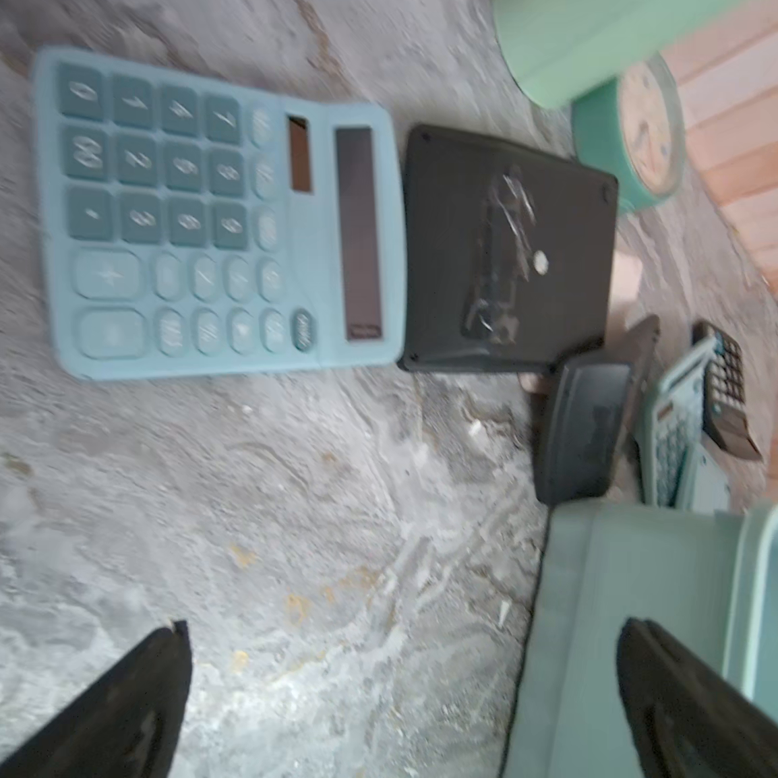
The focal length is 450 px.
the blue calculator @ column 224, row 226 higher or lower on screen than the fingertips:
higher
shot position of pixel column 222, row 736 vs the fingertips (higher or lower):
lower
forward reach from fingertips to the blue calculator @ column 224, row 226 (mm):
139
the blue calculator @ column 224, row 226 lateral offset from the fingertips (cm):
left: 8
